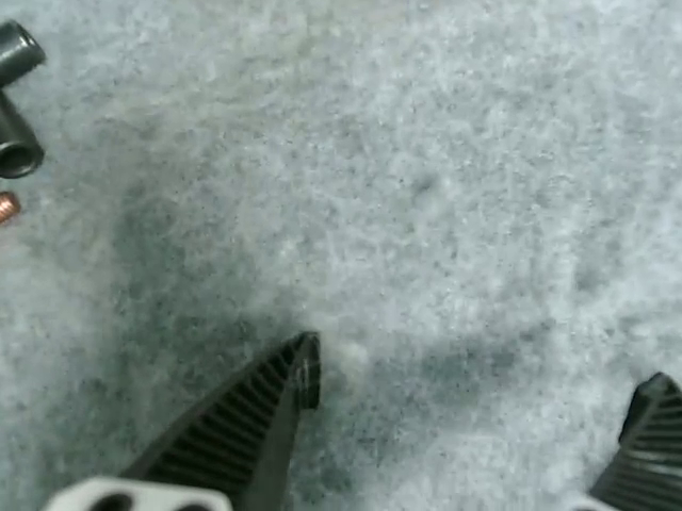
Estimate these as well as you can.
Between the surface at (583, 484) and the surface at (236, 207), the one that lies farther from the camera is the surface at (236, 207).
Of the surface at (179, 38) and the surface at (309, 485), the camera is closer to the surface at (309, 485).
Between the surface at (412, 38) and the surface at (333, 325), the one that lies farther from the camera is the surface at (412, 38).
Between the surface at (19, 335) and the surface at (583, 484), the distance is 18 cm.
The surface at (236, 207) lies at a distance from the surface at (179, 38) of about 8 cm.
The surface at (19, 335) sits 16 cm from the camera.
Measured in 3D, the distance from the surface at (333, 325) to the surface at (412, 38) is 11 cm.
